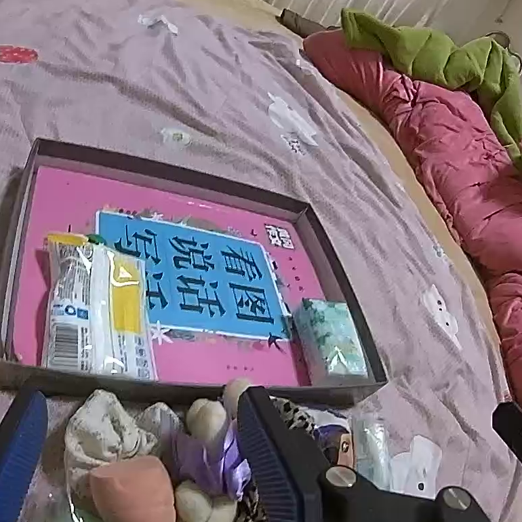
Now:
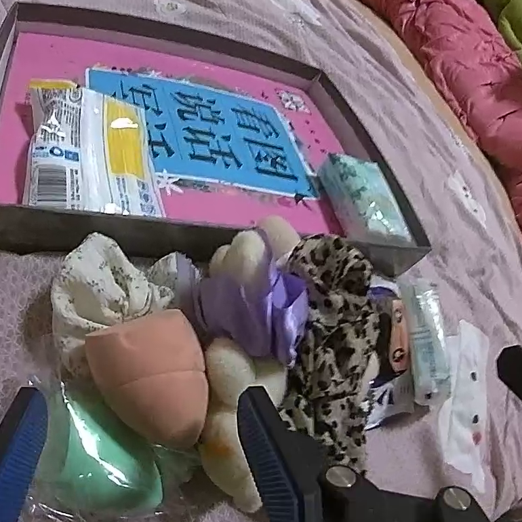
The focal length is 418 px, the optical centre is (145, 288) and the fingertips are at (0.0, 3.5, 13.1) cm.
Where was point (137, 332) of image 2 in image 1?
[127, 479]
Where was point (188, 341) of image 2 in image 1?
[163, 484]
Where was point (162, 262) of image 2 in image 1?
[150, 410]
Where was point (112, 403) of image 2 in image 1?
out of view
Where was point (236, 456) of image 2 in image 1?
out of view
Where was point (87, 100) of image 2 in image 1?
[97, 257]
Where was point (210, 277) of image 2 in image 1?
[185, 427]
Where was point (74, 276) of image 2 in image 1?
[83, 427]
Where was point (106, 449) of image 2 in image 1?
out of view
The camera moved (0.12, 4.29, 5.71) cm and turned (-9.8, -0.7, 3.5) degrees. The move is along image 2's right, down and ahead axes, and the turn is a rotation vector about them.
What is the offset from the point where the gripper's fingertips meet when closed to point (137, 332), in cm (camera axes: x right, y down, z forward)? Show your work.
In image 1: (127, 479)
Lens distortion: too large to triangulate
Estimated depth ≈ 13.7 cm
Right of the camera = (x - centre x) × depth / focal length = (137 - 145) × 13.7 / 418 = -0.3 cm
Down from the camera = (y - centre y) × depth / focal length = (332 - 288) × 13.7 / 418 = 1.4 cm
Offset = (right, down, depth) - fingertips = (-0.3, 1.4, 13.7) - (0.0, 3.5, 13.1) = (-0.3, -2.1, 0.6) cm
Between the fingers? maybe
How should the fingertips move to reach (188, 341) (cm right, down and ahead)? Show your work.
In image 1: (163, 484)
Lens distortion: too large to triangulate
Estimated depth ≈ 14.2 cm
Right of the camera = (x - centre x) × depth / focal length = (188 - 145) × 14.2 / 418 = 1.5 cm
Down from the camera = (y - centre y) × depth / focal length = (341 - 288) × 14.2 / 418 = 1.8 cm
Offset = (right, down, depth) - fingertips = (1.5, 1.8, 14.2) - (0.0, 3.5, 13.1) = (1.5, -1.7, 1.1) cm
Between the fingers? no
